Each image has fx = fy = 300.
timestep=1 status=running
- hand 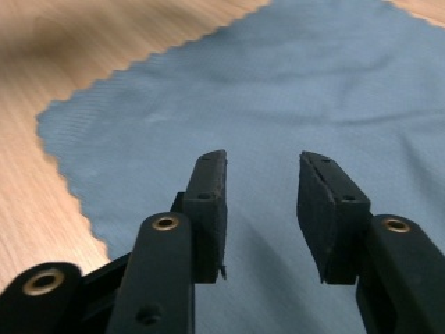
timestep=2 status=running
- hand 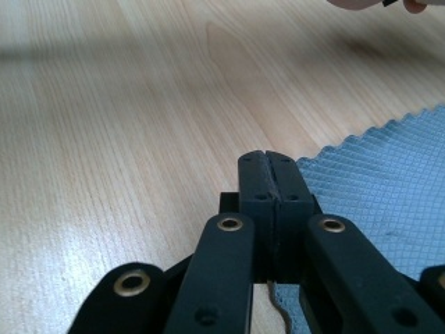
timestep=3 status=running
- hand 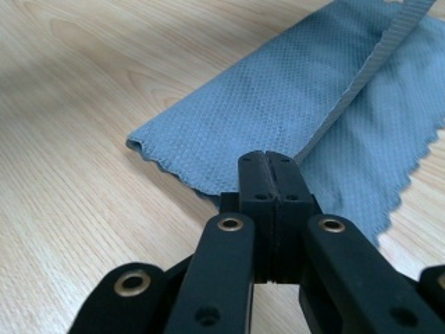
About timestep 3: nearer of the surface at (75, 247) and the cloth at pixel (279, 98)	surface at (75, 247)
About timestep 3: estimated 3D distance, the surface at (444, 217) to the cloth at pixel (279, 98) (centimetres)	10.9
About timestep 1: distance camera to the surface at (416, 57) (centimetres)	18.8
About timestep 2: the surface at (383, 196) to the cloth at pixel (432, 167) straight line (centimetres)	3.6
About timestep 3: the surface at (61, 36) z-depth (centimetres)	26.3
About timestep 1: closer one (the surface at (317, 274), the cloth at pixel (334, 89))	surface at (317, 274)
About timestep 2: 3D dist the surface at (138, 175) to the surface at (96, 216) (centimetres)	2.4
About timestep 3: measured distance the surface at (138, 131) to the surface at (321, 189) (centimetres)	10.6
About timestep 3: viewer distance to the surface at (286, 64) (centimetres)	20.5
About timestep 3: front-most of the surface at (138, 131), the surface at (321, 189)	surface at (321, 189)
